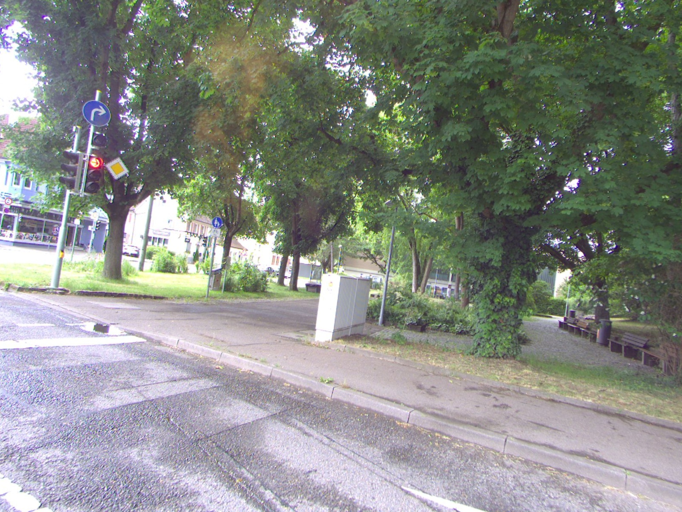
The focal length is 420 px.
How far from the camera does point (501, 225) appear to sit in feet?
25.5

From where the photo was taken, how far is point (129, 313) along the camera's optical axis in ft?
30.9

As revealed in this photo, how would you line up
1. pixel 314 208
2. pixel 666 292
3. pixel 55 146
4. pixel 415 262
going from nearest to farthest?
pixel 666 292 → pixel 55 146 → pixel 314 208 → pixel 415 262

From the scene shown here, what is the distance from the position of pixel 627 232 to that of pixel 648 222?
43cm

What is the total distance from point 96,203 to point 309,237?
1411 centimetres

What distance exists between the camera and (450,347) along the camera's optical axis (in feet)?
33.2

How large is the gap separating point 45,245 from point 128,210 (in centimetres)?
3197

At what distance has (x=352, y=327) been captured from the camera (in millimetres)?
9419

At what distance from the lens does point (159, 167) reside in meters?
15.0

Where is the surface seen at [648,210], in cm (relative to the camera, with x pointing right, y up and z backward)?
(491, 69, -653)

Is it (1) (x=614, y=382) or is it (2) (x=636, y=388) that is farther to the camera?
(1) (x=614, y=382)

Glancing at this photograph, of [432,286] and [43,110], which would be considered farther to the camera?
[432,286]

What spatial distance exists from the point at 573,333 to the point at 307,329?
60.4 ft

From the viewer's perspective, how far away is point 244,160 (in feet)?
44.0

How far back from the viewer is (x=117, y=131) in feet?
50.3

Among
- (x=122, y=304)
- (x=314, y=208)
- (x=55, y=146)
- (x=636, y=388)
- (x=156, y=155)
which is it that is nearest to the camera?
(x=636, y=388)

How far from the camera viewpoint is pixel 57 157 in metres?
14.0

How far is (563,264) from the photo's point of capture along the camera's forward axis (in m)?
30.6

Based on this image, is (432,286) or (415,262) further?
(432,286)

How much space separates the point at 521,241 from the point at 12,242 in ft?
142

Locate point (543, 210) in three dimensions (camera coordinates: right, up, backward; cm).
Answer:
(407, 86, -828)

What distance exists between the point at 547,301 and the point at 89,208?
42275 mm

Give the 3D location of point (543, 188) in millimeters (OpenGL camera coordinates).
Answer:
(3952, 1261, -8081)
